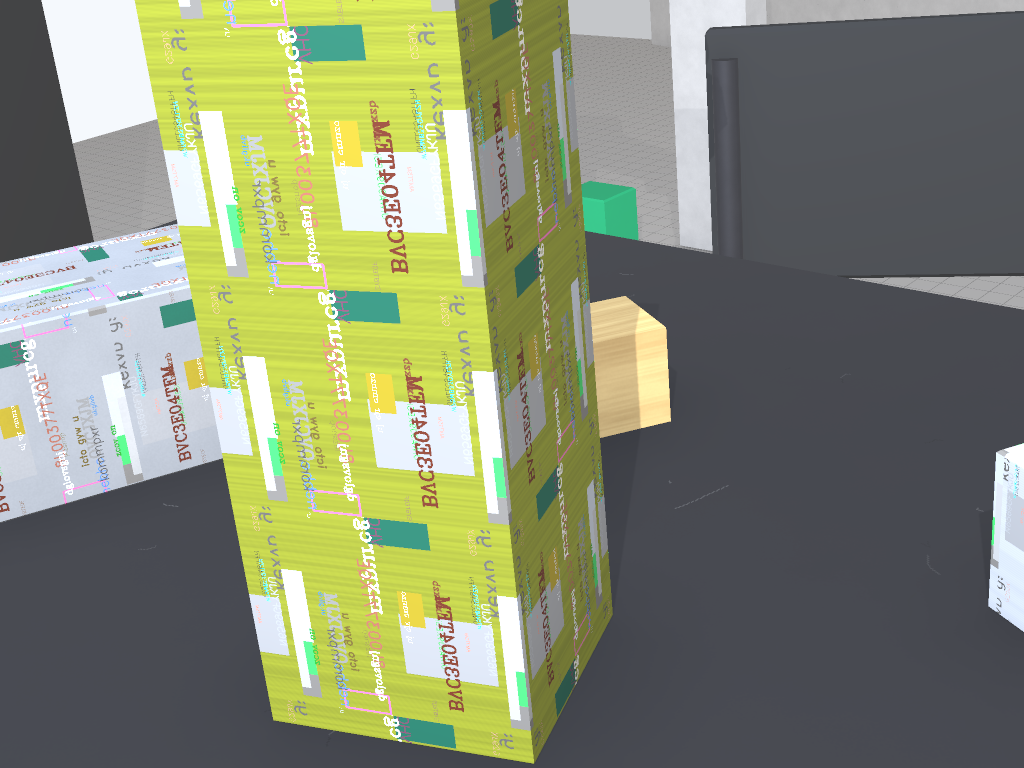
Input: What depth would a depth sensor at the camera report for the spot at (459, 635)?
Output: 347 millimeters
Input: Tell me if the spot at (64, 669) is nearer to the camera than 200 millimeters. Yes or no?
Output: No
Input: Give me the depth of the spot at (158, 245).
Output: 550 millimeters
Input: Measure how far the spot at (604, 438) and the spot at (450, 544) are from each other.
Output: 189 millimeters
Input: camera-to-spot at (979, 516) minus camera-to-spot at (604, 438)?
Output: -73 millimeters
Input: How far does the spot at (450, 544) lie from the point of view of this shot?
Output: 337 millimeters
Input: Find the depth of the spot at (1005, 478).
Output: 379 millimeters
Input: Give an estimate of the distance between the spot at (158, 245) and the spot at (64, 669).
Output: 191 millimeters
